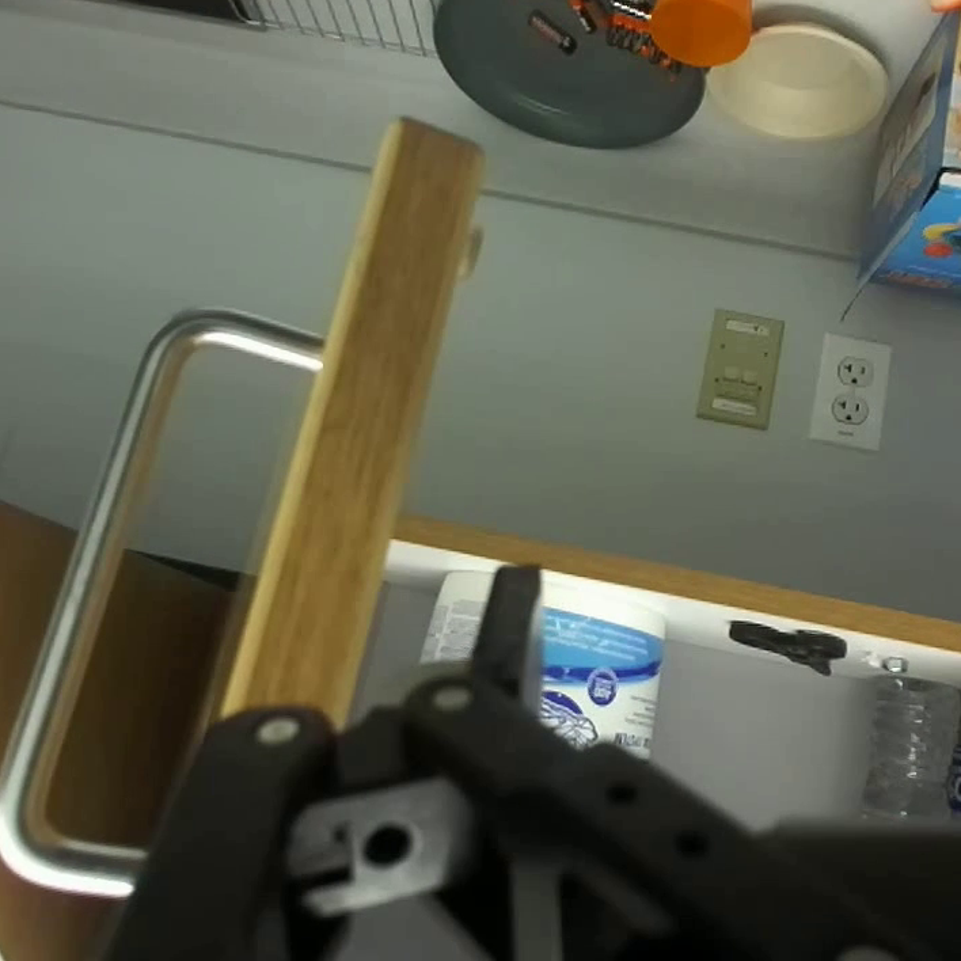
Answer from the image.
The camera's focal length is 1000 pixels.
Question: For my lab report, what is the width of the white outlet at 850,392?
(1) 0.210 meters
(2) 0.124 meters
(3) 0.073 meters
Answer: (3) 0.073 meters

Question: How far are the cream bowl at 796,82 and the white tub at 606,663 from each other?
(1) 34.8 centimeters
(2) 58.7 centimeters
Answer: (2) 58.7 centimeters

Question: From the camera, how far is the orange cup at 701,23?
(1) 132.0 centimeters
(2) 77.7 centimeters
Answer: (2) 77.7 centimeters

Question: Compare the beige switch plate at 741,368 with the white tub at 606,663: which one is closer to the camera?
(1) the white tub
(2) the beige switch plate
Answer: (1) the white tub

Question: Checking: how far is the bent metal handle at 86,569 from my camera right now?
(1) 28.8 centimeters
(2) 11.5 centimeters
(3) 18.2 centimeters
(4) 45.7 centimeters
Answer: (3) 18.2 centimeters

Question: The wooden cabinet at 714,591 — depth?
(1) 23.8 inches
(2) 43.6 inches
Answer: (1) 23.8 inches

